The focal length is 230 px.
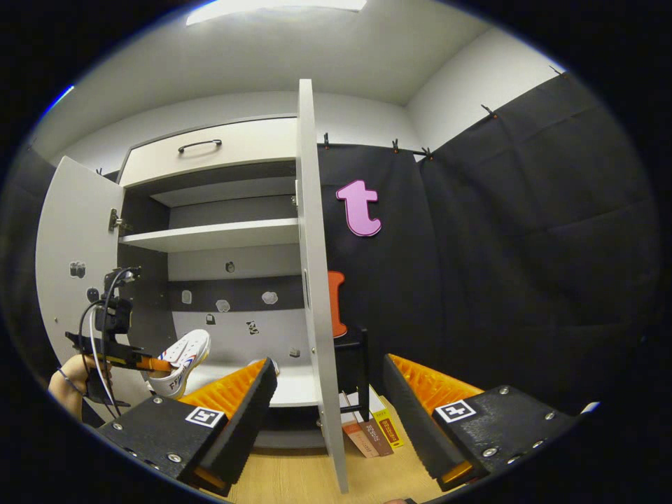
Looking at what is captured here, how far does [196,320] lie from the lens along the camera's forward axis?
0.615 meters

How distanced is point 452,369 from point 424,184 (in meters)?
1.088

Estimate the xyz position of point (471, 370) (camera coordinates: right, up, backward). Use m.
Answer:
(0.618, -0.593, -0.732)

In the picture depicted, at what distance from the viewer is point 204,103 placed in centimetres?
138.7

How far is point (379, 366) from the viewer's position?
81.3cm

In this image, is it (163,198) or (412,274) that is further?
(412,274)

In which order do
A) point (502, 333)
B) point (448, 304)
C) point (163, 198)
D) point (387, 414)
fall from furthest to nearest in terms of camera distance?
point (448, 304) > point (502, 333) > point (163, 198) > point (387, 414)

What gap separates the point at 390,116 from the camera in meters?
1.823

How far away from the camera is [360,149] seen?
103.5 cm

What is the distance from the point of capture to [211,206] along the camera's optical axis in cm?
67.1

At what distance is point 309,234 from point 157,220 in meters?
0.704

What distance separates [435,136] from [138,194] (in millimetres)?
2057

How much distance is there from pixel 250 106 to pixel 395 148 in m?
1.424

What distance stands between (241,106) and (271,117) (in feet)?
5.330

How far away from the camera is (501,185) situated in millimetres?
702

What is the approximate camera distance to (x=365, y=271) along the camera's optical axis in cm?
89.4

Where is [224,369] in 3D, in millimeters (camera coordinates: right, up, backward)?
(-341, -411, -539)

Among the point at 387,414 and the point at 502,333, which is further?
the point at 502,333

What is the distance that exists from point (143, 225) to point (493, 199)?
4.200 ft

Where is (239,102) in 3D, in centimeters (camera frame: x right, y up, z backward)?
(-86.4, 157.9, -147.6)

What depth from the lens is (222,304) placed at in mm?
644

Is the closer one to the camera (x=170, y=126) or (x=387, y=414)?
(x=387, y=414)

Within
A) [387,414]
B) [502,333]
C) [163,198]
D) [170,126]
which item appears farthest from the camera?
[170,126]
